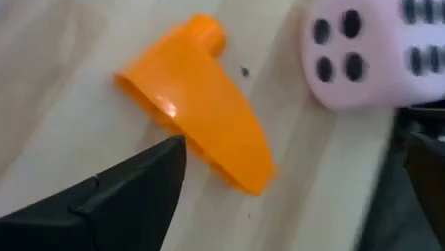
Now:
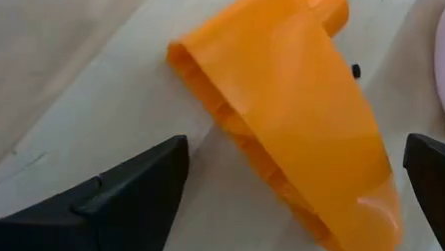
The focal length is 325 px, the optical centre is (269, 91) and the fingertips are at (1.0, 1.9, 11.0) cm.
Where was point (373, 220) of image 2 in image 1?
[256, 159]
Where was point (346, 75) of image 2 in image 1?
[227, 78]
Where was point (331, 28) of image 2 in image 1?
[214, 53]
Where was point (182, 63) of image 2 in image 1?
[124, 84]
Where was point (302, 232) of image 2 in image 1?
[221, 178]
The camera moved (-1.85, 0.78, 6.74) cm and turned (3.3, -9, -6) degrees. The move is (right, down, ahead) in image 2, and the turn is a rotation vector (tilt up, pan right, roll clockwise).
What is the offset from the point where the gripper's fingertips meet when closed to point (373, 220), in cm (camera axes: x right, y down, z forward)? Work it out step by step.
Same point in image 1: (256, 159)
Lens distortion: small
With the camera's turn undone = (256, 159) rotated by (-3.3, 9, 6) degrees = (299, 180)
Disparity in x = 299 − 373 = -74 px
Pixels from centre = 299 − 269 = 30 px
Depth = (focal length × move right − pixels from centre × move ahead) / disparity = (325 × (-1.85) − 30 × 6.74) / (-74) = (-601.25 − 202.2) / (-74) = -803.45 / (-74) = 10.9 cm
Right of the camera = (x − centre x) × depth / focal length = (373 − 269) × 10.9 / 325 = 3.5 cm
Down from the camera = (y − centre y) × depth / focal length = (220 − 91) × 10.9 / 325 = 4.3 cm
Offset = (right, down, depth) − fingertips = (3.5, 4.3, 10.9) − (1.0, 1.9, 11.0) = (2.5, 2.4, -0.1) cm
If I closed now, would that point be between the fingertips? no
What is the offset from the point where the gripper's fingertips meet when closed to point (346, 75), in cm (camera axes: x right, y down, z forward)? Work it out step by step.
Same point in image 1: (227, 78)
Lens distortion: small
With the camera's turn undone = (227, 78) rotated by (-3.3, 9, 6) degrees = (279, 95)
Disparity in x = 279 − 346 = -67 px
Pixels from centre = 279 − 269 = 10 px
Depth = (focal length × move right − pixels from centre × move ahead) / disparity = (325 × (-1.85) − 10 × 6.74) / (-67) = (-601.25 − 67.4) / (-67) = -668.65 / (-67) = 10.0 cm
Right of the camera = (x − centre x) × depth / focal length = (346 − 269) × 10.0 / 325 = 2.4 cm
Down from the camera = (y − centre y) × depth / focal length = (75 − 91) × 10.0 / 325 = -0.5 cm
Offset = (right, down, depth) − fingertips = (2.4, -0.5, 10.0) − (1.0, 1.9, 11.0) = (1.4, -2.4, -1.0) cm
If I closed now, would that point be between the fingertips? no
